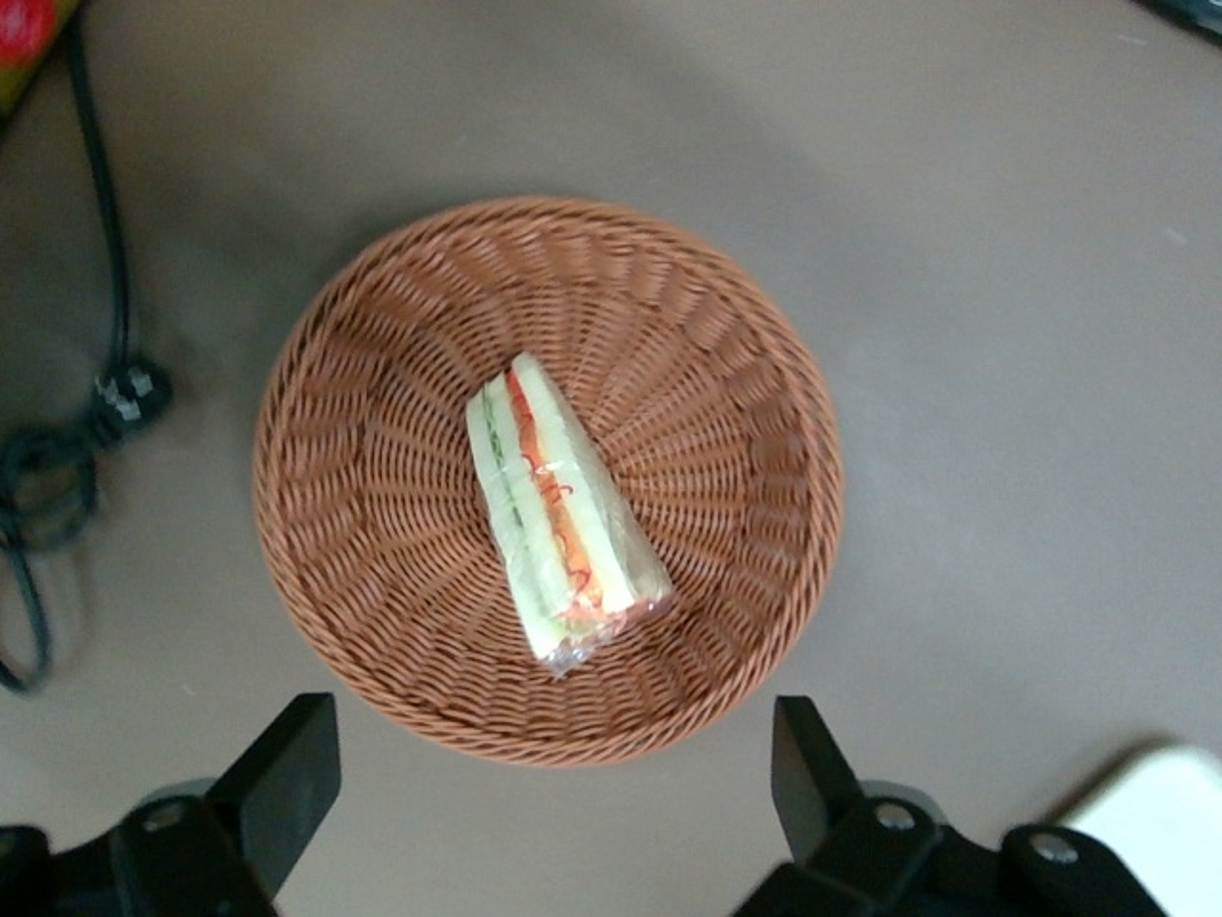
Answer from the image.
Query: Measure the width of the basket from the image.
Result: 11.5 in
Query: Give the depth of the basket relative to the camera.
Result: 15.7 in
